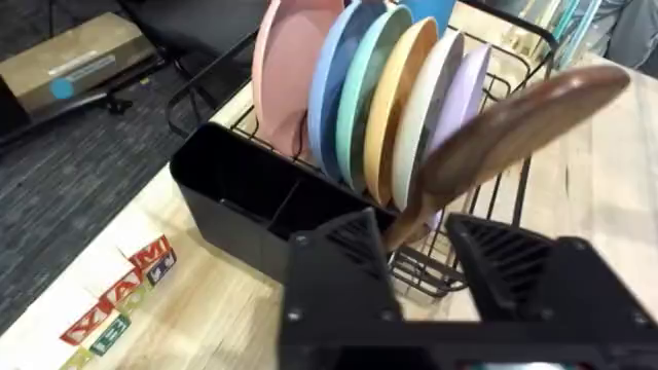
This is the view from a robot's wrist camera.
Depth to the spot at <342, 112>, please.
about 290 millimetres

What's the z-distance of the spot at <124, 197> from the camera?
about 1274 millimetres

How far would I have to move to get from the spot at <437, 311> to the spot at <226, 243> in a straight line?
about 201 millimetres

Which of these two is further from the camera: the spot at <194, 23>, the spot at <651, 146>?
the spot at <194, 23>

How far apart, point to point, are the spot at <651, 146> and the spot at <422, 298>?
about 451 millimetres

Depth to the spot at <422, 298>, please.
about 351 millimetres

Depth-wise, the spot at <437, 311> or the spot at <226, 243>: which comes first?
the spot at <226, 243>

